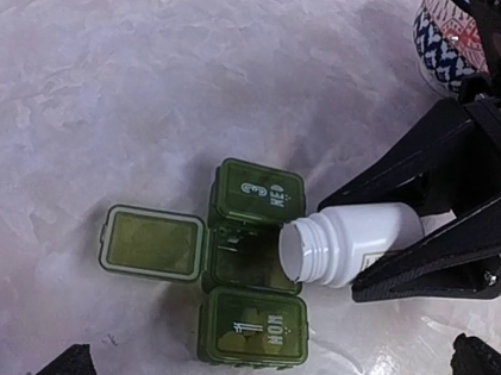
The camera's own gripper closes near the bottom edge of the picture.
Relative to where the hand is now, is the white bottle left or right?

Right

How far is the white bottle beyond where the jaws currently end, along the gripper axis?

Roughly 6.2 cm

